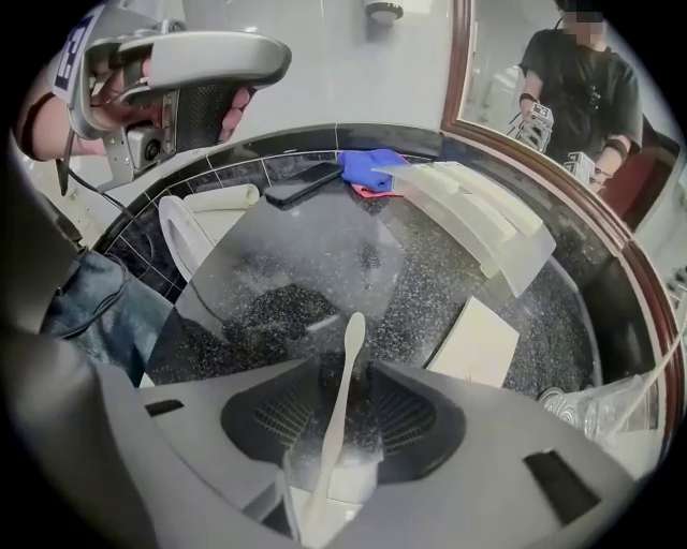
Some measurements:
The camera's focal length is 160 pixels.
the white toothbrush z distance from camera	4.0 inches
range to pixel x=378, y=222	8.3 inches
